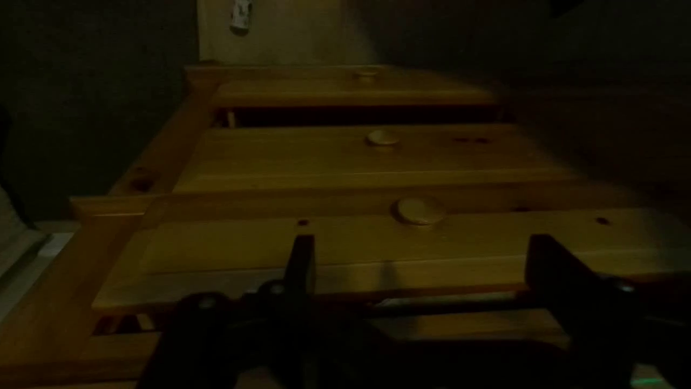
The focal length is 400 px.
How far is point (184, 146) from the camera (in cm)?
57.3
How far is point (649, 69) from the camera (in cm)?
94.5
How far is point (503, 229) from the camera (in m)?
0.365
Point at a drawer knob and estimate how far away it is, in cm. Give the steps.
Pixel: (421, 211)
Edge pixels: (396, 211), (445, 211)
Size in the image = 445 - 396 = 49 px
Actual size ~ 4.6 cm
Depth = focal length * actual size / size in the image = 400 * 4.6 / 49 = 37.6 cm
